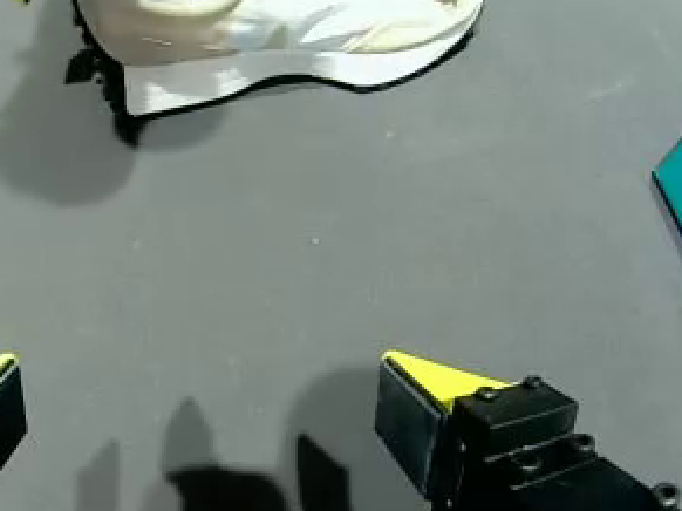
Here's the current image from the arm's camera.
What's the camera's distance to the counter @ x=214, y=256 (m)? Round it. 0.26 m.
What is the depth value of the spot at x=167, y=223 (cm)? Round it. 26 cm.
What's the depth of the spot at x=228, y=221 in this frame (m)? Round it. 0.27 m.
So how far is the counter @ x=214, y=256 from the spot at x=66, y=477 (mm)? 142 mm.
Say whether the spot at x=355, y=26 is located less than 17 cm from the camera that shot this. No.
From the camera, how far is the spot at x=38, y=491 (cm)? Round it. 20 cm.
